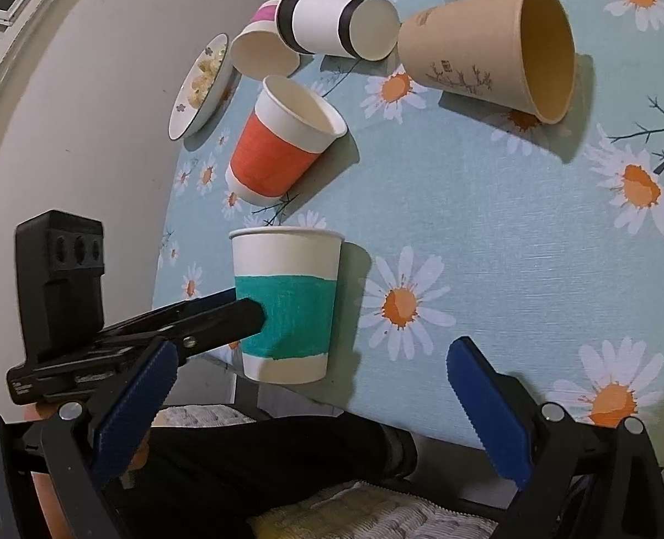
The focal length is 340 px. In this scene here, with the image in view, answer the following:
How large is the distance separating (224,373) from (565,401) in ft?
3.032

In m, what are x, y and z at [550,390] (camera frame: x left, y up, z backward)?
(-0.102, -0.057, -0.127)

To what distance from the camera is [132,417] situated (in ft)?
0.236

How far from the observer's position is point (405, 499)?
414 mm

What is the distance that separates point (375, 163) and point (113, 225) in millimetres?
720

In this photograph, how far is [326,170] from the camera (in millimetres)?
260

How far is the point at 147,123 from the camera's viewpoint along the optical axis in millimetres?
732

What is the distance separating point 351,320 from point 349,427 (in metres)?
0.389

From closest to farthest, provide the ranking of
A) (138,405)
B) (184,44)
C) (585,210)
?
(138,405) < (585,210) < (184,44)

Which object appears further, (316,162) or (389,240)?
(316,162)

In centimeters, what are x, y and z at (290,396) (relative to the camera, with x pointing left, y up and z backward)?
(10.9, -34.6, -86.9)

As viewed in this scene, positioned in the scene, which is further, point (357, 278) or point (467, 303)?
point (357, 278)

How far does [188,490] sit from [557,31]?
1.631ft

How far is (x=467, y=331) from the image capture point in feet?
0.538

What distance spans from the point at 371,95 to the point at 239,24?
1.037 m

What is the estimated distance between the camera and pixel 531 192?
148 mm

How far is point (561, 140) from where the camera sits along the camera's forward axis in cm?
13.6

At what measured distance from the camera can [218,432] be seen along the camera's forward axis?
411 millimetres

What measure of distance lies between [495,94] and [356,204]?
0.124 meters

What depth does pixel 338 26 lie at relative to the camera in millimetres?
200

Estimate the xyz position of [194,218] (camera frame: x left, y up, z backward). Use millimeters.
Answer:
(192, 71, -443)

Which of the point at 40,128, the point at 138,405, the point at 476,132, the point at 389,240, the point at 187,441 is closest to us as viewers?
the point at 138,405

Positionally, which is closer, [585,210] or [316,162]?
[585,210]
